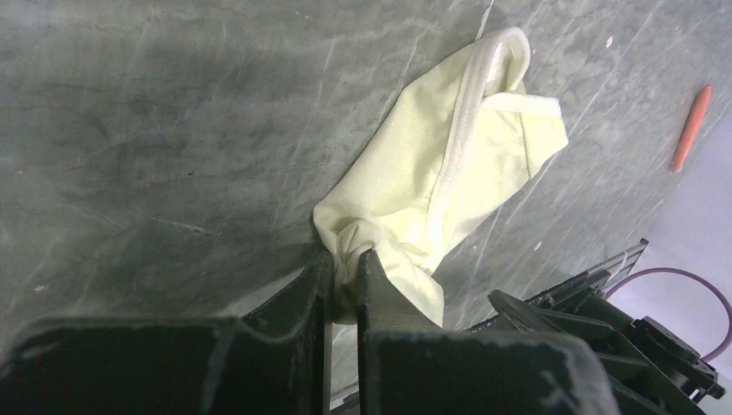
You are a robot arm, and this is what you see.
### gripper pushed 140 millimeters where it points... still short of the small orange stick?
yes

### how much further forward from the gripper tips to the cloth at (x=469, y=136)
Measure in millimeters. Roughly is fine. Answer in a sentence.
The forward distance from the fingertips along the gripper's axis to the cloth is 37 millimeters.

### Would lining up on the small orange stick mean heading right?
yes

### The cloth, left or right of the fingertips, and how much (millimeters)? Roughly is fine. Answer in a sentence.
The side-to-side move that centers the gripper on the cloth is 48 millimeters right.

